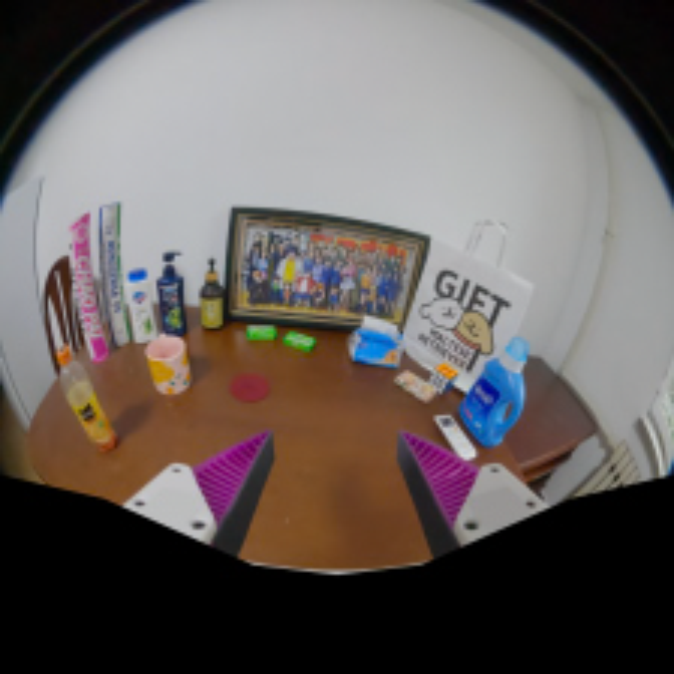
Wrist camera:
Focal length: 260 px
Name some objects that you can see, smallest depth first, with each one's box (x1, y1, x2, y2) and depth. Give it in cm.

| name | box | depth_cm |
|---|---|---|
| blue detergent bottle | [460, 337, 530, 448] | 48.2 |
| white remote control | [433, 415, 475, 460] | 49.3 |
| patterned mug | [144, 334, 190, 394] | 50.8 |
| white shampoo bottle | [126, 268, 156, 343] | 53.6 |
| red round coaster | [229, 373, 271, 403] | 55.8 |
| dark blue pump bottle | [156, 253, 187, 337] | 57.3 |
| white gift bag | [403, 220, 533, 391] | 62.9 |
| blue tissue pack | [349, 328, 403, 367] | 70.0 |
| green small packet | [247, 325, 277, 340] | 71.8 |
| green small packet | [283, 331, 316, 352] | 72.0 |
| framed group photo | [226, 208, 430, 331] | 75.4 |

